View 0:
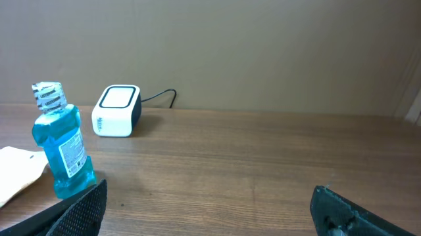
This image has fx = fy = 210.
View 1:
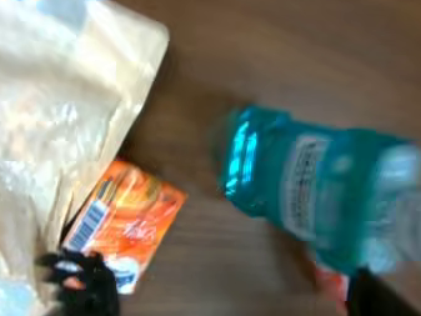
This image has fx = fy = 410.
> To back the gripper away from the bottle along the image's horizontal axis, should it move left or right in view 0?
right
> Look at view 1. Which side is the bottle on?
right
